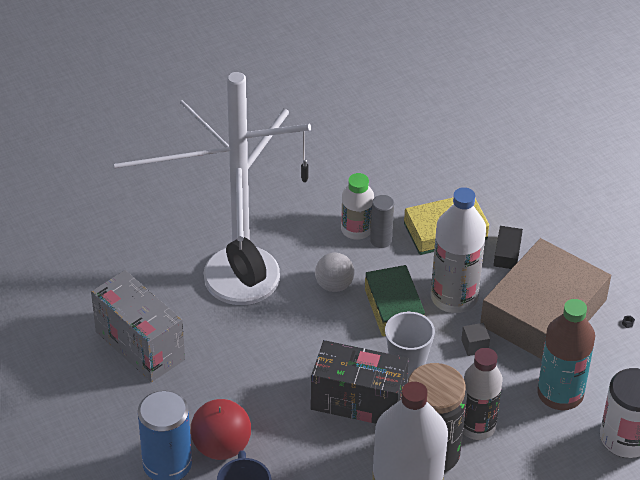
the cup located at column 410, row 337 camera range ... 8.4 feet
direct distance the bottle located at column 482, row 395–the cup located at column 410, row 337 ... 0.6 feet
pixel column 235, row 215 depth estimate ... 8.4 feet
pixel column 235, row 215–pixel column 496, row 377 distance ... 1.5 feet
the bottle located at column 482, row 395 camera range ... 7.8 feet
the sponge located at column 391, row 294 range from camera ... 8.5 feet
the block located at column 475, row 338 depth estimate ... 8.4 feet
pixel column 66, row 151 ↔ the block located at column 475, row 338 distance ... 2.4 feet
